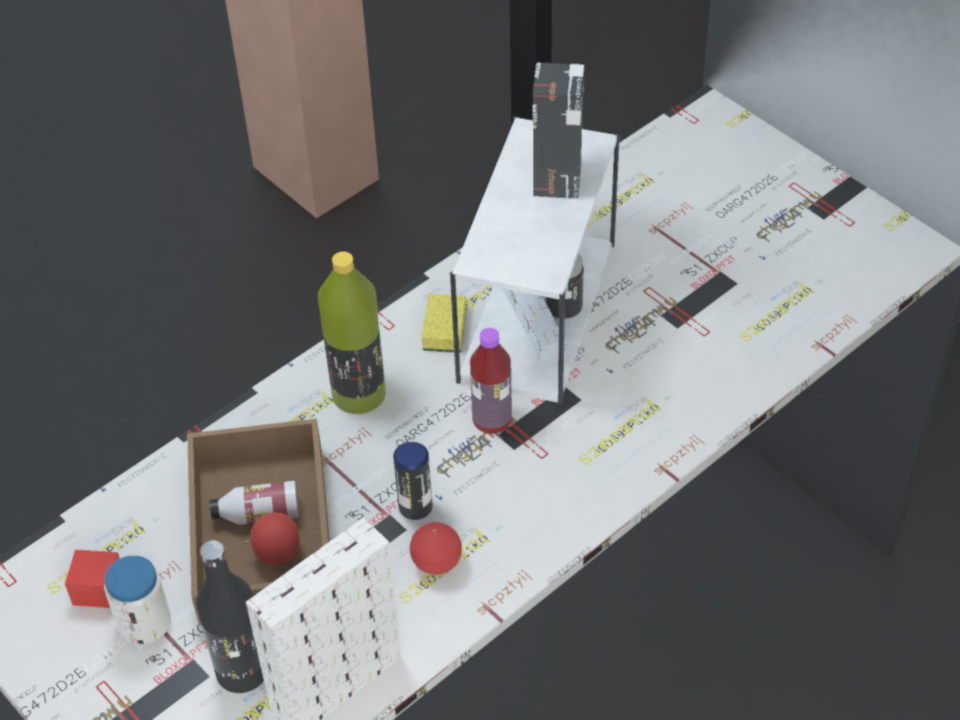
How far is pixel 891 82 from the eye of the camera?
289.6cm

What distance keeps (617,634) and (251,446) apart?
1.16 m

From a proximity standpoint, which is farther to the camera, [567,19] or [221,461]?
[567,19]

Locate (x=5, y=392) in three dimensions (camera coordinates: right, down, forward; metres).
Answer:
(-1.100, 0.075, 4.023)

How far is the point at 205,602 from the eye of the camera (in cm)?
230.5

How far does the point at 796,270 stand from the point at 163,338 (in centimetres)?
174.0

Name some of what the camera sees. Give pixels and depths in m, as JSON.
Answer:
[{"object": "sponge", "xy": [441, 323], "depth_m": 2.850}, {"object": "can", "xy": [413, 480], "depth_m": 2.557}]

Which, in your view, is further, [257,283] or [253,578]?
[257,283]

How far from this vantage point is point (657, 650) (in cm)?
353.3

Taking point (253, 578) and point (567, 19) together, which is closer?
point (253, 578)

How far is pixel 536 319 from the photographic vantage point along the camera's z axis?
2.83 m

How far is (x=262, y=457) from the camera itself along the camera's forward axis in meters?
2.72

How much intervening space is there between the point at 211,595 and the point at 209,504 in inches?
15.17

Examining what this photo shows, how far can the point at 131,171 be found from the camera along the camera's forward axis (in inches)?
177.21

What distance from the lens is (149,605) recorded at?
244.1 centimetres

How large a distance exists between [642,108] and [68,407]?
1.70 metres

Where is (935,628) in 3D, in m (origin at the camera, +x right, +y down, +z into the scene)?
(0.932, 0.549, 3.550)

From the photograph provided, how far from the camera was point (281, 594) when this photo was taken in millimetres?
2213
